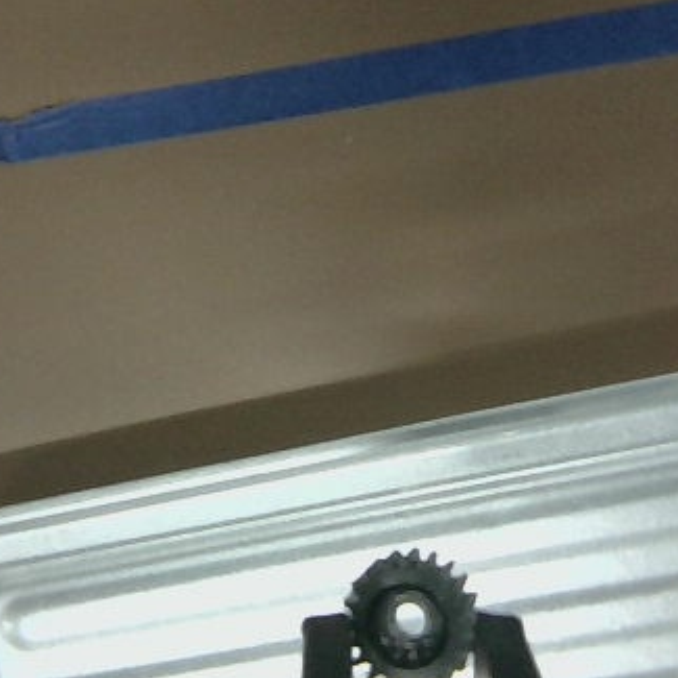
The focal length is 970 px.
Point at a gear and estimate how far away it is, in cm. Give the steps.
Pixel: (412, 612)
Edge pixels: (352, 630), (474, 611)
Size in pixels = sqrt((474 - 352)^2 + (630 - 611)^2) = 123 px
Real size: about 2.0 cm
Depth = focal length * real size / size in pixels = 970 * 2.0 / 123 = 15.8 cm
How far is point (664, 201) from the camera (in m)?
0.188
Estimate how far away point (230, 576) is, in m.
0.206
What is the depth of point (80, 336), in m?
0.205
